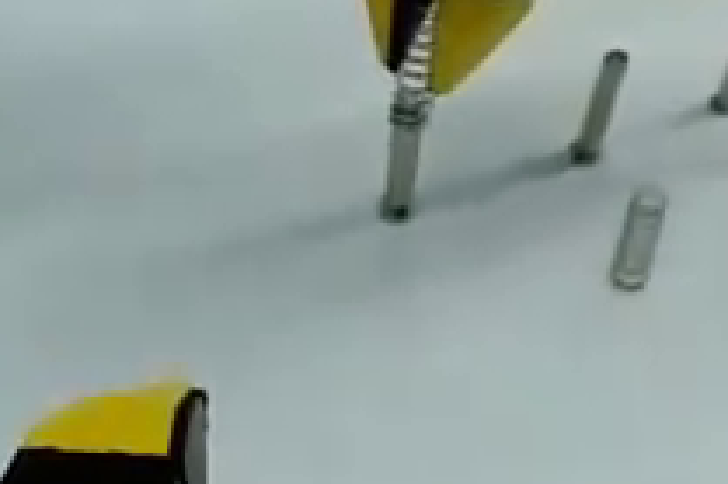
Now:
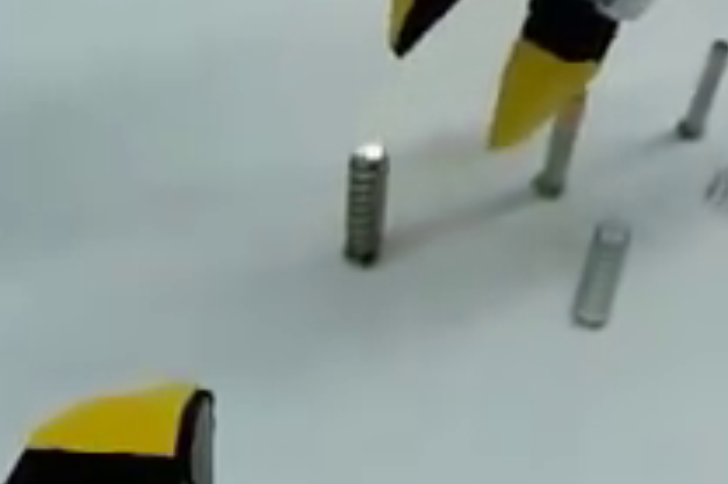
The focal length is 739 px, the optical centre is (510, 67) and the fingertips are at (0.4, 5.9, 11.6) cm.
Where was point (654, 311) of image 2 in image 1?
[682, 282]
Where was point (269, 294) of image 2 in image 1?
[284, 261]
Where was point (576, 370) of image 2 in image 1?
[609, 335]
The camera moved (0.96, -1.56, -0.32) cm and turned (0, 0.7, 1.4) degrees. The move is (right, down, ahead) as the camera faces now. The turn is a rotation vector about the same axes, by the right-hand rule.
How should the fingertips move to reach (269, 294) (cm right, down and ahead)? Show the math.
Same point in image 1: (284, 261)
Lens distortion: too large to triangulate
Estimated depth ≈ 27.4 cm
Right of the camera ≈ -9.6 cm
Down from the camera ≈ 9.0 cm
Offset = (right, down, depth) - fingertips = (-9.6, 9.0, 27.4) - (0.4, 5.9, 11.6) = (-10.0, 3.1, 15.8) cm
Is that point where the fingertips would close? no
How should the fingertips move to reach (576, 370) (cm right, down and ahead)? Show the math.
Same point in image 1: (609, 335)
Lens distortion: too large to triangulate
Estimated depth ≈ 26.8 cm
Right of the camera ≈ 2.5 cm
Down from the camera ≈ 11.7 cm
Offset = (right, down, depth) - fingertips = (2.5, 11.7, 26.8) - (0.4, 5.9, 11.6) = (2.1, 5.8, 15.2) cm
Is that point where the fingertips would close? no
